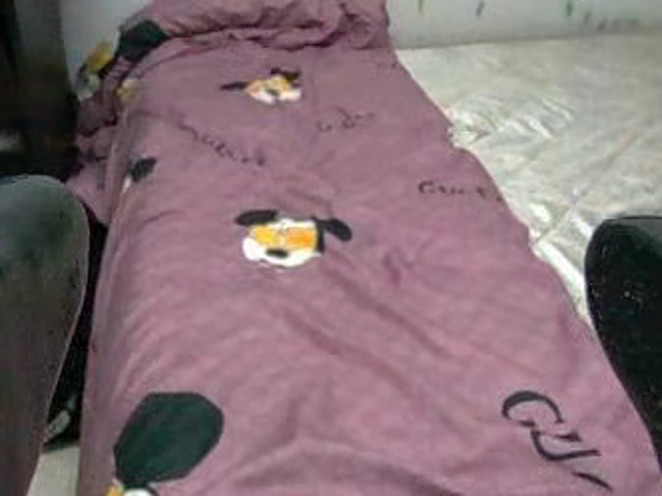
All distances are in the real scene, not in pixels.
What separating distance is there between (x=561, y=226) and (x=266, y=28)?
68.6 centimetres

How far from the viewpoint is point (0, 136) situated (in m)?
1.116

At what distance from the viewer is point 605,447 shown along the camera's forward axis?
0.595 metres

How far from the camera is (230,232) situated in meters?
0.886

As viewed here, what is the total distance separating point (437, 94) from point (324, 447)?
83.4cm

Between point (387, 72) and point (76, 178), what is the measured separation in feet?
1.744

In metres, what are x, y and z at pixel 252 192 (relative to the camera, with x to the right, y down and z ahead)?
(-0.093, -0.068, 0.960)

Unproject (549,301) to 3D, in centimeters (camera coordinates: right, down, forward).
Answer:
(19.9, 4.7, 75.6)

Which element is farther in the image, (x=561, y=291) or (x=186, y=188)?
(x=186, y=188)

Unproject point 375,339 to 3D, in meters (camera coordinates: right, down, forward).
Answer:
(0.039, 0.077, 0.713)

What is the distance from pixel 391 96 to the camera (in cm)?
122.1

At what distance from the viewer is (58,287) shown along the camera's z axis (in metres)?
0.091

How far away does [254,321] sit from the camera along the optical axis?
739 millimetres

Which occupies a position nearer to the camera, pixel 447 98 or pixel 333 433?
pixel 333 433

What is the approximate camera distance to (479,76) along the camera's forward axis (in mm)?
1383

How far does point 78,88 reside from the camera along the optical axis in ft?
4.607

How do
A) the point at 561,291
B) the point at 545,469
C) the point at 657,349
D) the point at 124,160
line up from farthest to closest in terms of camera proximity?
the point at 124,160 > the point at 561,291 > the point at 545,469 > the point at 657,349

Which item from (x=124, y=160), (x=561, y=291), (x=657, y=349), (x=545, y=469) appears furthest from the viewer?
(x=124, y=160)

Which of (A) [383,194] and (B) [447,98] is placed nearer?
(A) [383,194]

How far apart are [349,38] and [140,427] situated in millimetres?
918

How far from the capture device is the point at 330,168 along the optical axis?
1012 mm

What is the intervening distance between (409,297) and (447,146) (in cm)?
35.1

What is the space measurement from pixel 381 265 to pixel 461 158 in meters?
0.275
